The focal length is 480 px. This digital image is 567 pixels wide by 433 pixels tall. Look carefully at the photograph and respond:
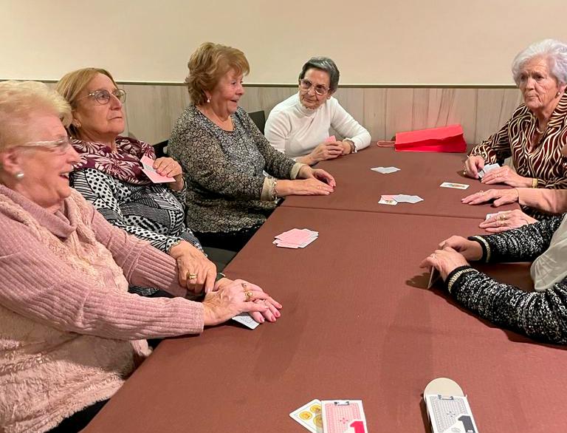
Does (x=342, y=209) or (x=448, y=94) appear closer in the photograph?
(x=342, y=209)

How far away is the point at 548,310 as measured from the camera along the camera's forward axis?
1.05 m

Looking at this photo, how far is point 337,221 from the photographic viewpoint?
1.83 m

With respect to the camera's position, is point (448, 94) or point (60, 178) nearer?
point (60, 178)

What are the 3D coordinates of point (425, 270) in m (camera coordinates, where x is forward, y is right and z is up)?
(1.42, 0.42, -0.16)

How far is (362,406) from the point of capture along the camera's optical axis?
0.89 m

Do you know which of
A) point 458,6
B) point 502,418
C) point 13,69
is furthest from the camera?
point 13,69

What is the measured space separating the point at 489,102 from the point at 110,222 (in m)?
2.67

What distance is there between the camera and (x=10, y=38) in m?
4.22

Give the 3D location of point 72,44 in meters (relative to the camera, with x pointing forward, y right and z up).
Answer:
(4.06, -1.78, 1.45)

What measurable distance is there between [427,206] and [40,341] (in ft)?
4.86

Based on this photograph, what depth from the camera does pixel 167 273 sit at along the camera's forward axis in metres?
1.48

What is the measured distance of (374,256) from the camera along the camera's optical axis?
1.51 m

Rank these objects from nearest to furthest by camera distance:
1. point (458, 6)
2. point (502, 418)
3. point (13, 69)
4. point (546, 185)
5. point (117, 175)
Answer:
1. point (502, 418)
2. point (117, 175)
3. point (546, 185)
4. point (458, 6)
5. point (13, 69)

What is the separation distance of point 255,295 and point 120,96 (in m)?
1.13

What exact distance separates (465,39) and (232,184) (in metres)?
1.96

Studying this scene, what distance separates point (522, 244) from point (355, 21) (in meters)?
2.34

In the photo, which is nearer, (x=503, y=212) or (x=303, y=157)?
(x=503, y=212)

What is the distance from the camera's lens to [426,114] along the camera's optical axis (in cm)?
340

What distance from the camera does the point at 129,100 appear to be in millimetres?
4055

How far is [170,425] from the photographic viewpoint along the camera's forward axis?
0.85 m

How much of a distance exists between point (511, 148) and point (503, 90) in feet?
2.82

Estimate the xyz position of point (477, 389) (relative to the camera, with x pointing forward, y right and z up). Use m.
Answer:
(0.93, 0.37, -0.33)
